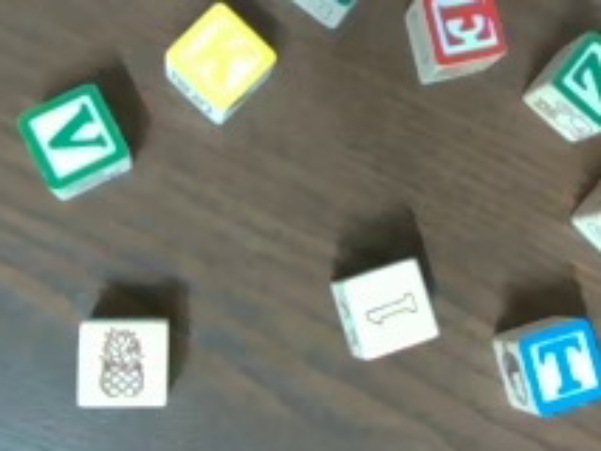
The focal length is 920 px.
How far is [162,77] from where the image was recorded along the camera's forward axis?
363mm

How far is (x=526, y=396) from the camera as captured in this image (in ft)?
1.145

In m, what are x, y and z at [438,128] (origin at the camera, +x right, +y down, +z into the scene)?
(0.057, -0.040, 0.376)

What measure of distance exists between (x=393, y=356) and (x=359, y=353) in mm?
30

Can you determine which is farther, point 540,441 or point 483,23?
point 540,441

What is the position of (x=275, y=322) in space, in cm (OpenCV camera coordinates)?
(-0.9, 3.8, 36.1)

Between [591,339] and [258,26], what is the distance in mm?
179

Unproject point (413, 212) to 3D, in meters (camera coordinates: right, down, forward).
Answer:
(0.046, -0.005, 0.372)

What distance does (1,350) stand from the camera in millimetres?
347

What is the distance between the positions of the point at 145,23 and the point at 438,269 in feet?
0.501

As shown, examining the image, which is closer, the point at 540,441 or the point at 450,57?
the point at 450,57

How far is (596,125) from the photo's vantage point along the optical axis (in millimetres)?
355

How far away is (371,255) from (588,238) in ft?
0.301

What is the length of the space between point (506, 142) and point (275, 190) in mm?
99

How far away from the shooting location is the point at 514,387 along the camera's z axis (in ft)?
1.181

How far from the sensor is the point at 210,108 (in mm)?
348

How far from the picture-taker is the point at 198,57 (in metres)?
0.335

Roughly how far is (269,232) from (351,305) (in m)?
0.049

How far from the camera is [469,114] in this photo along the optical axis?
37.8 cm

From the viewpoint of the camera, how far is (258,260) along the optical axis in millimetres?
362
